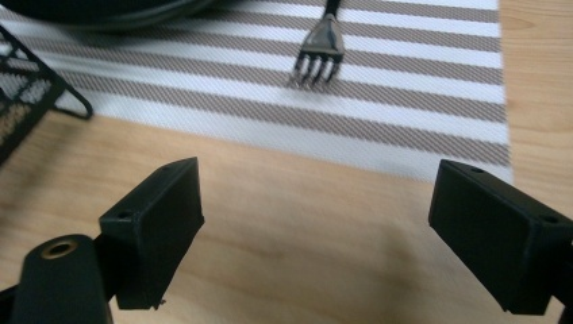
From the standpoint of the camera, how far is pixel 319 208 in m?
0.124

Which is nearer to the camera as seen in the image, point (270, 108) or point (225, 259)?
point (225, 259)

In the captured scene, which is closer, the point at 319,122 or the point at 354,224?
the point at 354,224

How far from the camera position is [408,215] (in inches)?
4.68

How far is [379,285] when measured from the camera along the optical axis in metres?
0.108

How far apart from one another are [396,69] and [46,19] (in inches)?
7.59

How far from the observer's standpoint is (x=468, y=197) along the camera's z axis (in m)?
0.079

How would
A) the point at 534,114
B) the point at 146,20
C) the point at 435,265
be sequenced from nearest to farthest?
the point at 435,265 < the point at 534,114 < the point at 146,20

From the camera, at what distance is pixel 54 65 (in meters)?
0.182

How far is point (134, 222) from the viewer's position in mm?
61

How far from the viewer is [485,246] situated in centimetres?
7.3

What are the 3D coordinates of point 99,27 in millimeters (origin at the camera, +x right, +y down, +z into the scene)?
(-100, -72, 156)

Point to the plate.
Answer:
(102, 7)

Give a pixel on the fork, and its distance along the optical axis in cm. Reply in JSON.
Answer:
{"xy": [322, 50], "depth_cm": 14.8}

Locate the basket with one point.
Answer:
[30, 95]

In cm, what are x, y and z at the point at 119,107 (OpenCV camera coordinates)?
(-9.2, -3.0, 16.1)

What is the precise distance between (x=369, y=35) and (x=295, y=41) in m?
0.042

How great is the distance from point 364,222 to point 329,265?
23mm

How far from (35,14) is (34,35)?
41mm

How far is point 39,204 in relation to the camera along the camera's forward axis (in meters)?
0.138
